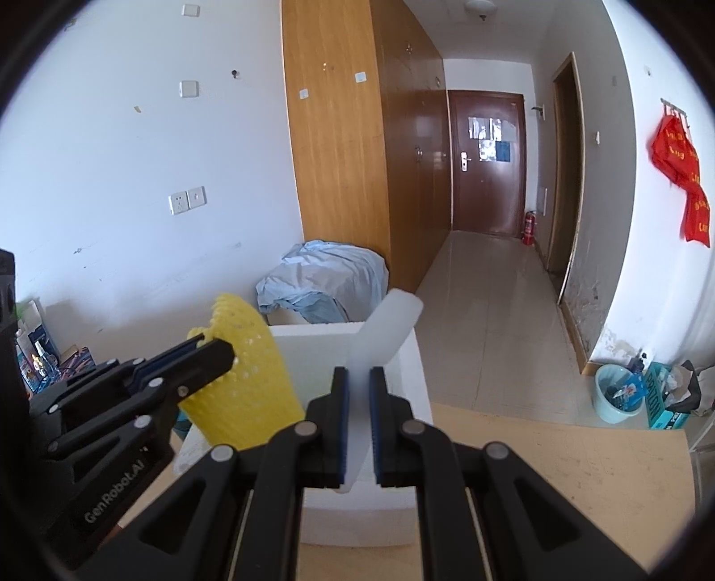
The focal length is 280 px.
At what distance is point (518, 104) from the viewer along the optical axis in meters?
2.310

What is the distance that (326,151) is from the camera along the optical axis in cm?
133.7

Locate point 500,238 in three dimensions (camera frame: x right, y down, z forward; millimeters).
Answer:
(1898, -879, 3232)

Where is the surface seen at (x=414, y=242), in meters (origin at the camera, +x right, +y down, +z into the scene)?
(0.408, -0.447, 1.919)

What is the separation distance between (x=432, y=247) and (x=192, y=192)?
84.73 inches

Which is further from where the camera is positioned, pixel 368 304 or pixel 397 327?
pixel 368 304

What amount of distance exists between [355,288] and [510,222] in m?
2.959

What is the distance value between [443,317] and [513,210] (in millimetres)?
2359

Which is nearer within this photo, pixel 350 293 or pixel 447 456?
pixel 447 456

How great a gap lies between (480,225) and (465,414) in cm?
363.4

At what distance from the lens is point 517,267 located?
7.963 feet

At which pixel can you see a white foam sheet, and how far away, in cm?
(389, 331), 13.3 cm

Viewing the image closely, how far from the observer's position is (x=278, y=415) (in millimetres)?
138

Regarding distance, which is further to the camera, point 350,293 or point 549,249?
point 549,249

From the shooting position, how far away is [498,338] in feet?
5.120

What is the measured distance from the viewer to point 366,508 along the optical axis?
114 millimetres

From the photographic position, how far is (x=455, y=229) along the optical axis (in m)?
3.581

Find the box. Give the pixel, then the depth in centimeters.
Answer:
(416, 371), 20.4 centimeters

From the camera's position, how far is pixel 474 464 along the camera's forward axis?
64 millimetres

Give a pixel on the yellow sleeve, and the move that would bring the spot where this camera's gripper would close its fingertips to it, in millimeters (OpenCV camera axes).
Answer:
[250,393], offset (-57, 10, 0)
